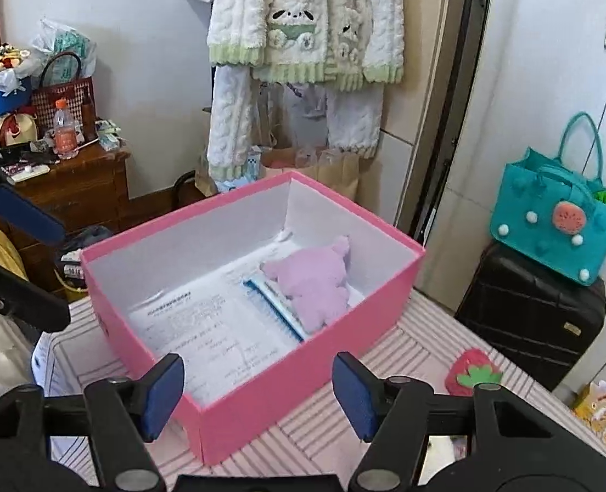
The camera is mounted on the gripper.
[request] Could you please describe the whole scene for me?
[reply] This is an indoor room seen from a robot's wrist or a hand-held gripper, with black and blue jaws at the edges of the view. An open pink box with a white interior sits on a striped surface, holding a light purple plush toy and some printed papers. Behind it are hanging fluffy knitted clothes, a cluttered wooden cabinet, and a teal bag on top of a black suitcase.
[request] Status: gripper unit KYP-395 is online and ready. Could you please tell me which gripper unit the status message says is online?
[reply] Unit KYP-395.
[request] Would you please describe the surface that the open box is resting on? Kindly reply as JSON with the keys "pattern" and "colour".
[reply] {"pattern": "striped", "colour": "pale pink and white"}
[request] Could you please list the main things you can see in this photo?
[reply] I can see an open box holding a plush toy and papers, a strawberry-shaped item, a teal bag, a black suitcase, hanging knitted clothes, and a wooden cabinet with a bottle on it.
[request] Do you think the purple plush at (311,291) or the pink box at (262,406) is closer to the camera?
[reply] The pink box
